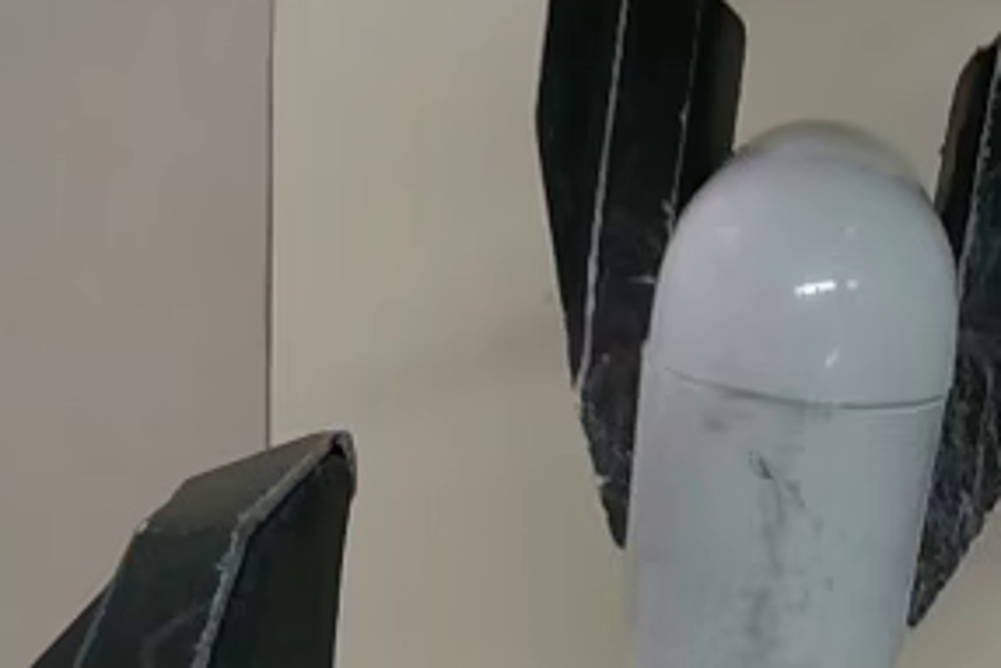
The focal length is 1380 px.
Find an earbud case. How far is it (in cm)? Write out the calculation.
Location: (778, 435)
Edge pixels: (637, 418), (934, 468)
Size in the image = sqrt((934 - 637)**2 + (468 - 418)**2) = 301 px
Actual size ~ 2.2 cm
Depth = focal length * actual size / size in the image = 1380 * 2.2 / 301 = 10.1 cm
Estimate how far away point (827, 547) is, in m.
0.097
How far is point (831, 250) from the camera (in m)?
0.096
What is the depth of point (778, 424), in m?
0.095
